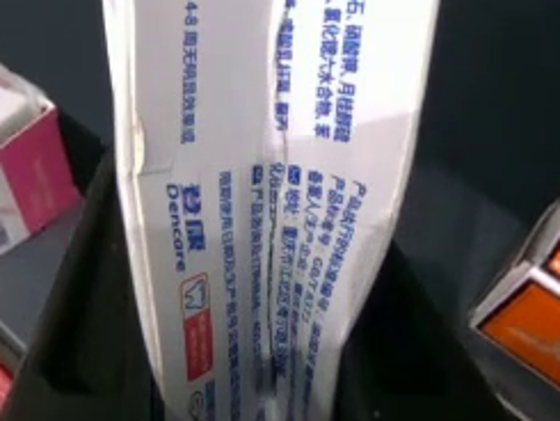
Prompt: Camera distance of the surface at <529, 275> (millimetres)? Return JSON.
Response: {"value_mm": 218}

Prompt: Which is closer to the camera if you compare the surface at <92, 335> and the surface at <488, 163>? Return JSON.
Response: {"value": "surface at <92, 335>"}

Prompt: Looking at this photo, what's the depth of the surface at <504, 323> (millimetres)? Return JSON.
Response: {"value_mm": 240}

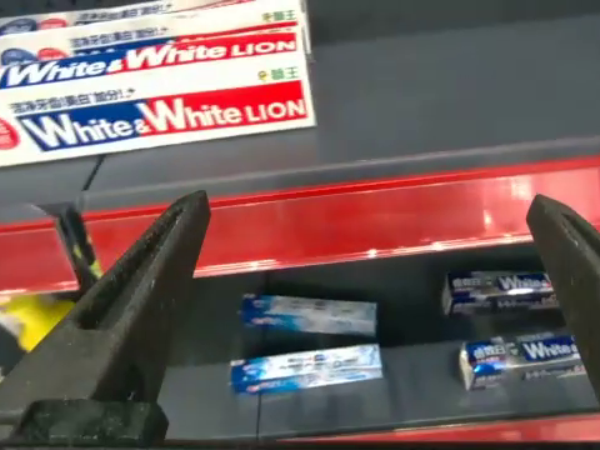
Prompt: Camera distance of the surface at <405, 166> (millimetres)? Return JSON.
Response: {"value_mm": 190}

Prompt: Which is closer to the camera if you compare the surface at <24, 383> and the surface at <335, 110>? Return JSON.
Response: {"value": "surface at <24, 383>"}

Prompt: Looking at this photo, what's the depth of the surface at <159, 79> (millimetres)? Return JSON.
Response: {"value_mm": 209}

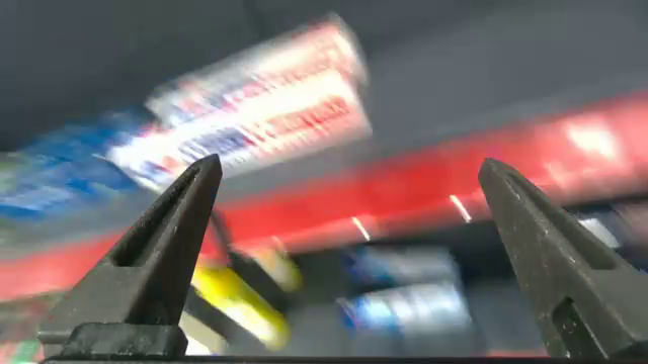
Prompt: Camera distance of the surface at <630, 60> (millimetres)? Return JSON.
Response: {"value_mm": 185}

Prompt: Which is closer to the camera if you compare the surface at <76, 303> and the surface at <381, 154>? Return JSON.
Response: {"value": "surface at <76, 303>"}

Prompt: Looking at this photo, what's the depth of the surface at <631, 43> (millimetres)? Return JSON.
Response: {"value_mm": 194}

